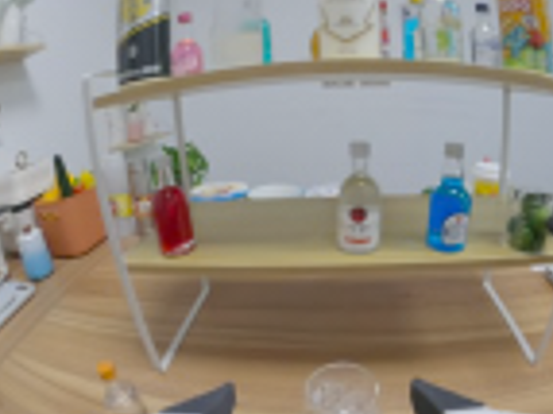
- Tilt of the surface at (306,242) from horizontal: 0 deg
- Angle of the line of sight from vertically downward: 72 deg
